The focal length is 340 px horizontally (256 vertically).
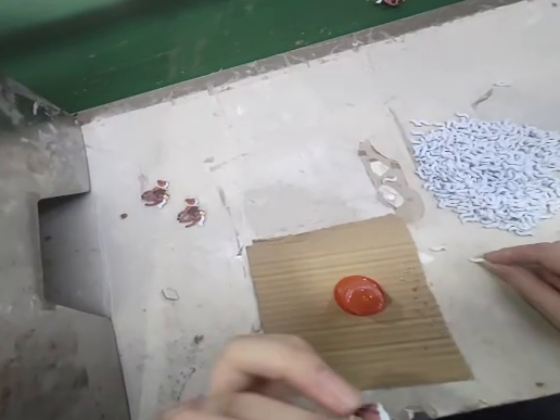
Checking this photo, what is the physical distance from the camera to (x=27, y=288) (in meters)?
0.225

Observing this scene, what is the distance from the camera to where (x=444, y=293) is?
30.3 cm

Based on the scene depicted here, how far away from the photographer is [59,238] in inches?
13.34

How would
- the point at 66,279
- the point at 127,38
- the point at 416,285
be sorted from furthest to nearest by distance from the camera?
the point at 127,38 > the point at 66,279 > the point at 416,285

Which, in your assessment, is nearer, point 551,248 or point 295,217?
point 551,248

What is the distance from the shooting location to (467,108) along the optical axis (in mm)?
334

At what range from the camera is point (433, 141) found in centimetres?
32.1

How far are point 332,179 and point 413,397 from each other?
22.3 centimetres

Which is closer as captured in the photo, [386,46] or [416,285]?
[416,285]

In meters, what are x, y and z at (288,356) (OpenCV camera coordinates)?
(0.002, 0.068, 0.136)

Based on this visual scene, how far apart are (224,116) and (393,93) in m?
0.176

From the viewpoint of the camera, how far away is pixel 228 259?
0.320 m

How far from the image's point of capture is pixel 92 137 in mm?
358

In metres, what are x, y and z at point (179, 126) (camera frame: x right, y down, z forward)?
(-0.110, -0.121, 0.352)

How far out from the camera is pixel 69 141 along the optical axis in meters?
0.327

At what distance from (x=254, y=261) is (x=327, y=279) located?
6.4 centimetres

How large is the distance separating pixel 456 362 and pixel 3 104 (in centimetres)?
43.9

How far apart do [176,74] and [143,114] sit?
8.0 centimetres

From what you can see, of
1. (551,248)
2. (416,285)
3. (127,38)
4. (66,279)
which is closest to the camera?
(551,248)

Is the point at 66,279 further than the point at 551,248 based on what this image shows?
Yes

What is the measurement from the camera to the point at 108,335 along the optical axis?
1.005ft

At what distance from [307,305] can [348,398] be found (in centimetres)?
18.0

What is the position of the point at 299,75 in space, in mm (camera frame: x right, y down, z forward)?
(22, -193, 352)
